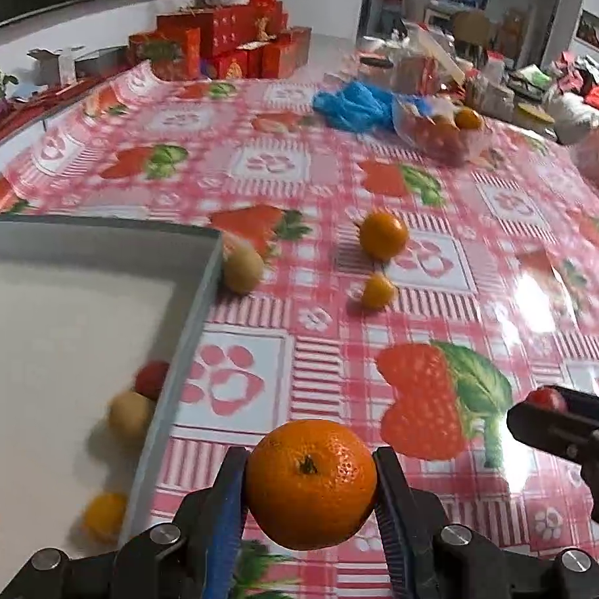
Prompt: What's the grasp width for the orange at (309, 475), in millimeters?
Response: 34

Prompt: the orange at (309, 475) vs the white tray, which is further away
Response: white tray

